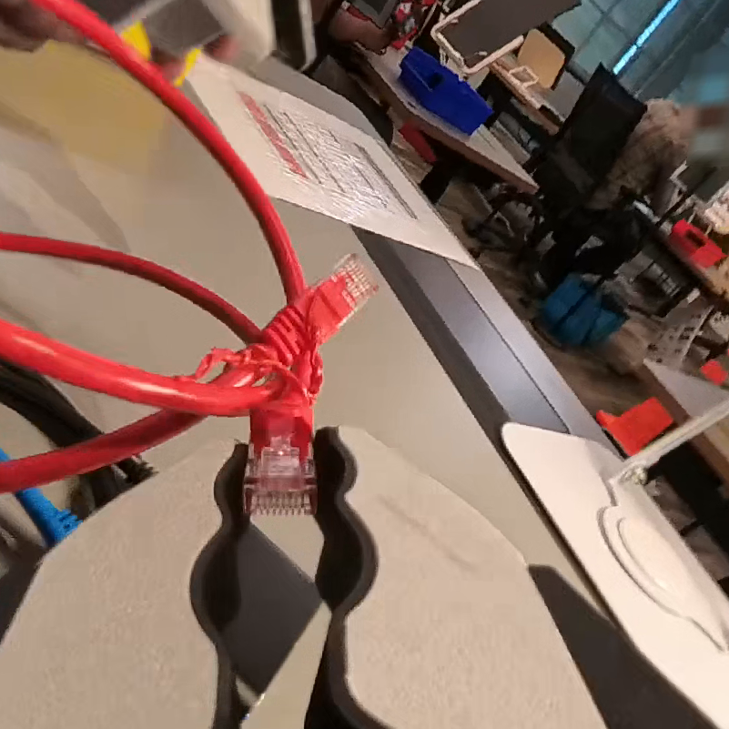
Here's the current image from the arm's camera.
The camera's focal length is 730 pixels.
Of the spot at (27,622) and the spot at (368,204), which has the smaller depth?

spot at (27,622)

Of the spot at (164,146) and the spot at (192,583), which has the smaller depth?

spot at (192,583)

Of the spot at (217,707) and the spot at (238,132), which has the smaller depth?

spot at (217,707)

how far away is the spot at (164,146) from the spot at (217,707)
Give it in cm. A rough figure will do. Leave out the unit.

48

